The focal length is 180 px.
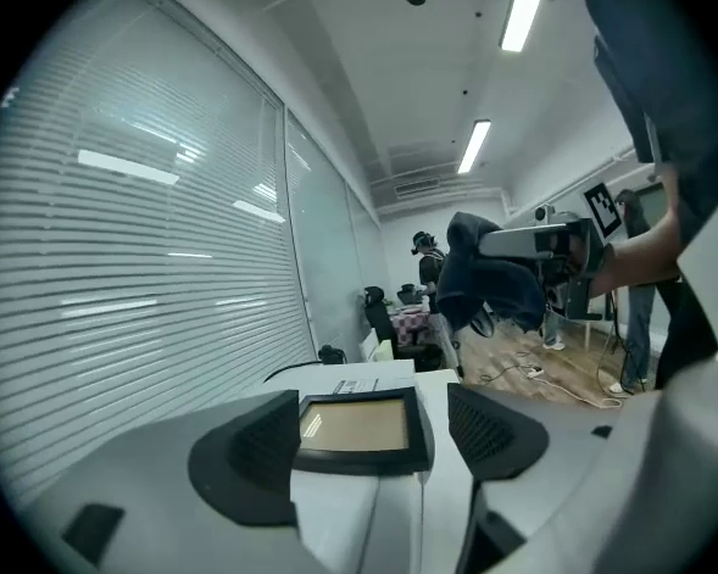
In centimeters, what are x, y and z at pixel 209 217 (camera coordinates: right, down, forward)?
(-45.7, -21.3, 46.1)

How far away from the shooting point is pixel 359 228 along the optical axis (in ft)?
6.99

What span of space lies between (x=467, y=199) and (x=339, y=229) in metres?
3.06

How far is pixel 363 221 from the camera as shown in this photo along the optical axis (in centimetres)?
243.4

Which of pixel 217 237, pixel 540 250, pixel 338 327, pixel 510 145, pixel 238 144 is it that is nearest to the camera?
pixel 540 250

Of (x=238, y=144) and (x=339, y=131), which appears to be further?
(x=339, y=131)

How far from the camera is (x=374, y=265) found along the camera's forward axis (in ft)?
8.48

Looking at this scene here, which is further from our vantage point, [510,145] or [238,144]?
[510,145]

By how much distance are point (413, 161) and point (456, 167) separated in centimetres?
81.8

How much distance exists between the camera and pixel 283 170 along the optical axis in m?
0.86

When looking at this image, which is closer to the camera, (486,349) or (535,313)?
(535,313)

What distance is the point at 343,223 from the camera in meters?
1.62

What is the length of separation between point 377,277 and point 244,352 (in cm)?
219.8

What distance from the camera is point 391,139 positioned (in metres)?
2.41

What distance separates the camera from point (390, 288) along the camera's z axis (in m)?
3.49

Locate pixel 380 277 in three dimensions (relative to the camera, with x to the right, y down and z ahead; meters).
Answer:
(0.343, -0.154, 2.851)

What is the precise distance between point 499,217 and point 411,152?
2.03m

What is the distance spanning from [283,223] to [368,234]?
1889 mm

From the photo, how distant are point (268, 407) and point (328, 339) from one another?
3.227ft

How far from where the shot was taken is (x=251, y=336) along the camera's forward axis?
540 mm

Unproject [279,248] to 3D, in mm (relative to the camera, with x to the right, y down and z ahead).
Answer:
(-347, -171, 768)

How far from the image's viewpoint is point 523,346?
1.73m

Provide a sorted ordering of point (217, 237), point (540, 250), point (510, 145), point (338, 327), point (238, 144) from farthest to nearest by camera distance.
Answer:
point (510, 145)
point (338, 327)
point (238, 144)
point (217, 237)
point (540, 250)
